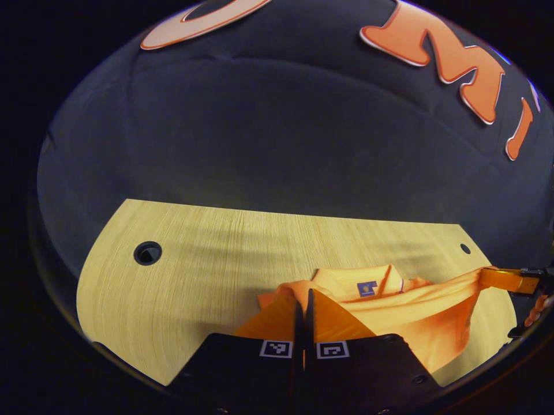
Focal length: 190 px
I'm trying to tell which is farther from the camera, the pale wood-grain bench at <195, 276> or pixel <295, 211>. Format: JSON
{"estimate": "pixel <295, 211>"}
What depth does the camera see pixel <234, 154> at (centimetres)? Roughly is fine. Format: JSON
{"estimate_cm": 28}
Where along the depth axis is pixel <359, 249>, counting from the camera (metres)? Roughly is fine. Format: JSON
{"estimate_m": 0.32}
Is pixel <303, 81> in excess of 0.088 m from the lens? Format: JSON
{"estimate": true}
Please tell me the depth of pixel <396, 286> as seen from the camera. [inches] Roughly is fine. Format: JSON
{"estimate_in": 10}
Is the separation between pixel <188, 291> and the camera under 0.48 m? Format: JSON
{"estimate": true}
